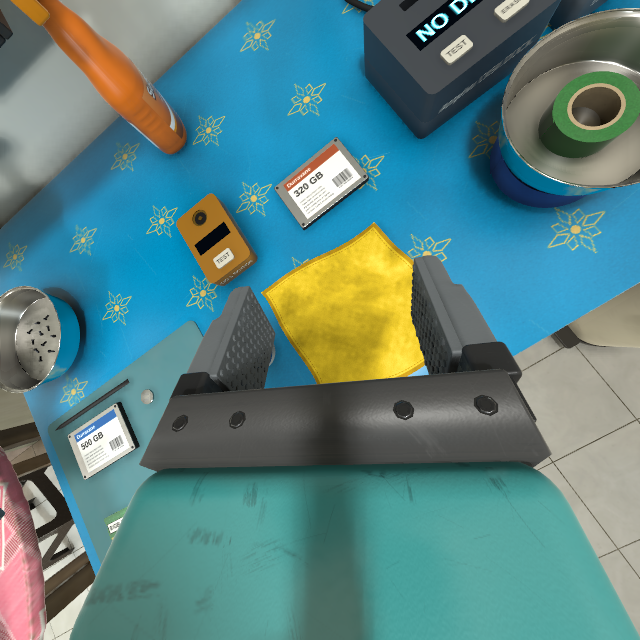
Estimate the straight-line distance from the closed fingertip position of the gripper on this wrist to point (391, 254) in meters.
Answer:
0.191

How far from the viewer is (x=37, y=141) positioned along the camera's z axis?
0.371 meters

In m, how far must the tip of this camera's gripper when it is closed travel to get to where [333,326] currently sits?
0.172

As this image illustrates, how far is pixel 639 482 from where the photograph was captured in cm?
83.0

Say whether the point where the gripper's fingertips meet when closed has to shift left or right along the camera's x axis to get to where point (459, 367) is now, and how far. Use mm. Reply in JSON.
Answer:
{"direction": "right", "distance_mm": 36}

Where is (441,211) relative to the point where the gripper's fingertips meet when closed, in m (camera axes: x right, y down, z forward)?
(0.132, -0.114, 0.154)

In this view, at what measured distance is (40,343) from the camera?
1.248ft

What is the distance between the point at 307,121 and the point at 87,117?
0.344 metres

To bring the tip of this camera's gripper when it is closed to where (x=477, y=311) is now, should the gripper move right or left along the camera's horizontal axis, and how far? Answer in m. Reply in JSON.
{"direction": "right", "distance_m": 0.044}

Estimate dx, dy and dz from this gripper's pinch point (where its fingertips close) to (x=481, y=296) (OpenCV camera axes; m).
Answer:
(0.168, -0.016, 0.141)

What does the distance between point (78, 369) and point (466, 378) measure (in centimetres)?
51.5

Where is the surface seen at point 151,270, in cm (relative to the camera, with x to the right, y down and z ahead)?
(-24.4, -7.2, 36.1)

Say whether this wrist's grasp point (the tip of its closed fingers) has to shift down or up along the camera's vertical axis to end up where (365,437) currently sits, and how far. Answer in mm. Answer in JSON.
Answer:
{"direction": "down", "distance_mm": 37}

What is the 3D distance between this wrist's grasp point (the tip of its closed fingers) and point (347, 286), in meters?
0.173

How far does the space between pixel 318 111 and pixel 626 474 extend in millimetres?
1399

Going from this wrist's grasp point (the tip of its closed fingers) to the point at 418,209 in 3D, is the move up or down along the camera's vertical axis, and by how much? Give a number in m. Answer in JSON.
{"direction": "up", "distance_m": 0.119}

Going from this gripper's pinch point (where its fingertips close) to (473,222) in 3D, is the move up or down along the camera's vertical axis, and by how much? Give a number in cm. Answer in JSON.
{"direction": "up", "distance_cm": 9.9}

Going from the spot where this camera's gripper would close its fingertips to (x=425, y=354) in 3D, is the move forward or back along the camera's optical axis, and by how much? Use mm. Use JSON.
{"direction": "back", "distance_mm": 19}

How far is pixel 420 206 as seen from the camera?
29.0cm

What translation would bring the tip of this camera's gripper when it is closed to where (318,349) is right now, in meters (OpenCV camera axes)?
(-0.009, 0.046, 0.173)
